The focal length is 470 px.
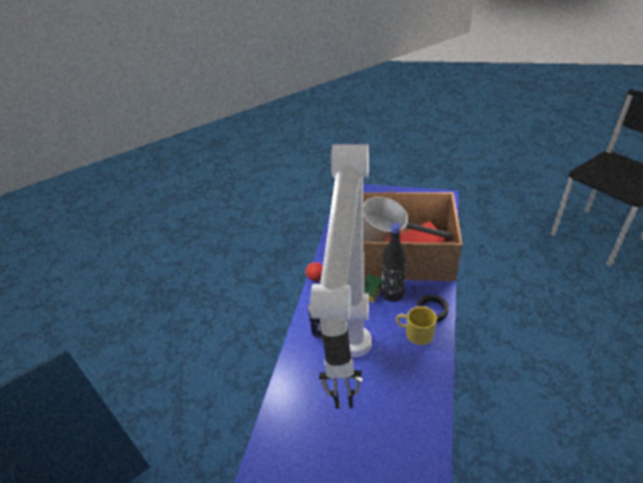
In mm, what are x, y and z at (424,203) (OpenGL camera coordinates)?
(395, 144, -1790)

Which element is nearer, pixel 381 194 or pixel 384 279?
pixel 384 279

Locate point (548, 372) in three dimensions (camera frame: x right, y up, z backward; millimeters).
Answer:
(1117, -641, -2261)

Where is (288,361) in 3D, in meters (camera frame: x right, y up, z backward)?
(-0.100, -0.367, -1.428)

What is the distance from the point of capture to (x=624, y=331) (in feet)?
7.902

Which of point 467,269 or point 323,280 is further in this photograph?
point 467,269

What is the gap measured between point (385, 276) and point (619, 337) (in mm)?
1639

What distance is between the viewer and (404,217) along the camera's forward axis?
1702 mm

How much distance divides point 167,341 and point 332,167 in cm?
189.0

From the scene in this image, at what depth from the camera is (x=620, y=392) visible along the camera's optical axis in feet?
7.053

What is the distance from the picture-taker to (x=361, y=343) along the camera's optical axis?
1415 millimetres

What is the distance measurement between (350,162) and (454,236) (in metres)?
0.735

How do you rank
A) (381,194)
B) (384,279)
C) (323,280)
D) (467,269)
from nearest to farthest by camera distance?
(323,280), (384,279), (381,194), (467,269)

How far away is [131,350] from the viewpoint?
2.563 meters

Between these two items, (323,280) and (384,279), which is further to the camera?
(384,279)

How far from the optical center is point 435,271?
161.3 centimetres

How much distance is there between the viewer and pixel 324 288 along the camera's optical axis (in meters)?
1.020

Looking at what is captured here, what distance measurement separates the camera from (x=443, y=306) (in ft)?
5.043

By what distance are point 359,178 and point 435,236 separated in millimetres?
684

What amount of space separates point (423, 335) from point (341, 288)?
506 millimetres

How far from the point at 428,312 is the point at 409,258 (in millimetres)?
217

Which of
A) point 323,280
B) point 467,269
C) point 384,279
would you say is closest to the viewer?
point 323,280

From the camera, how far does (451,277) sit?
162.5 centimetres
